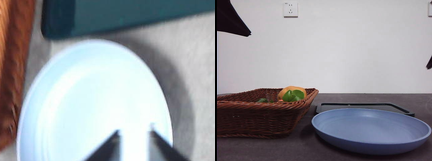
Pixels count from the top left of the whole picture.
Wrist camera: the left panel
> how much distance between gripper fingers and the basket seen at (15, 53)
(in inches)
~10 inches
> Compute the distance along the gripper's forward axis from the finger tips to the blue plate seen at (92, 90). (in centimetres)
~19 centimetres
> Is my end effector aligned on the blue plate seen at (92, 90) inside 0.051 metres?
No
